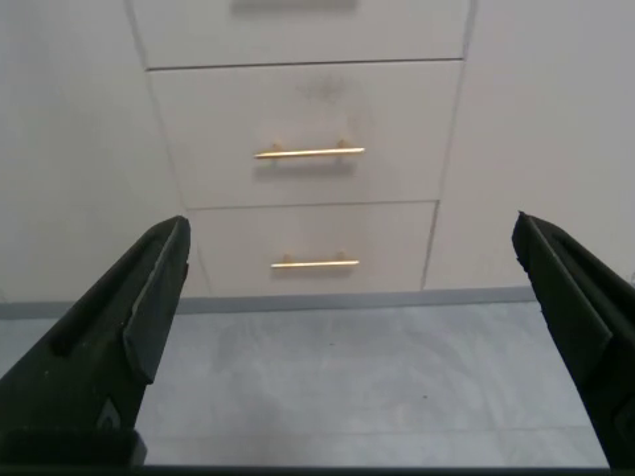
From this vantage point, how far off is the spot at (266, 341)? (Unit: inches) 32.5 inches
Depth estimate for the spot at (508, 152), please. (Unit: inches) 25.0 inches
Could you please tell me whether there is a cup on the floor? No, there is no cup on the floor.
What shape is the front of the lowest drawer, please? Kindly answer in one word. Rectangular
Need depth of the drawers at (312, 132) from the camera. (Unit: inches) 23.9 inches
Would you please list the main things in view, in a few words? Drawers, gold handles, grey floor, black gripper fingers
